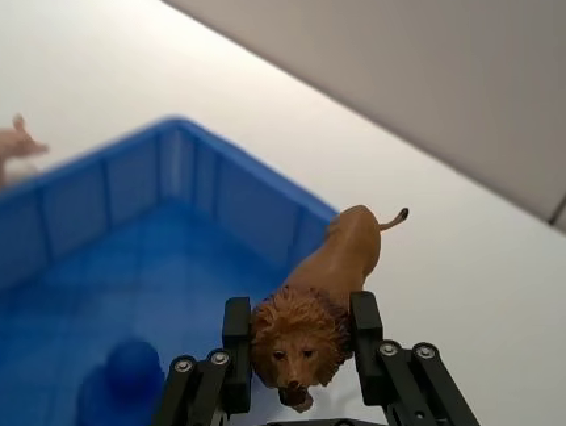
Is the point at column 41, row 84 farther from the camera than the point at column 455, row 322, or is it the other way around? Comparing the point at column 455, row 322 and the point at column 41, row 84, the more distant object is the point at column 41, row 84.
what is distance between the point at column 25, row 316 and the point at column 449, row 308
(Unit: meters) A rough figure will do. Going straight from the point at column 25, row 316 to the point at column 449, row 308 covers 0.29 m.
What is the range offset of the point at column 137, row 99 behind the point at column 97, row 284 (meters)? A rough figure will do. The front-to-back separation from the point at column 97, row 284 back to the point at column 137, row 99 is 0.18 m.
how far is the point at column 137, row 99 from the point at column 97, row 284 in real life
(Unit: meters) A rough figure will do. The point at column 97, row 284 and the point at column 137, row 99 are 0.24 m apart.
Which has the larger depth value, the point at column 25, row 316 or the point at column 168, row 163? In this photo, of the point at column 25, row 316 and the point at column 168, row 163, the more distant one is the point at column 168, row 163.
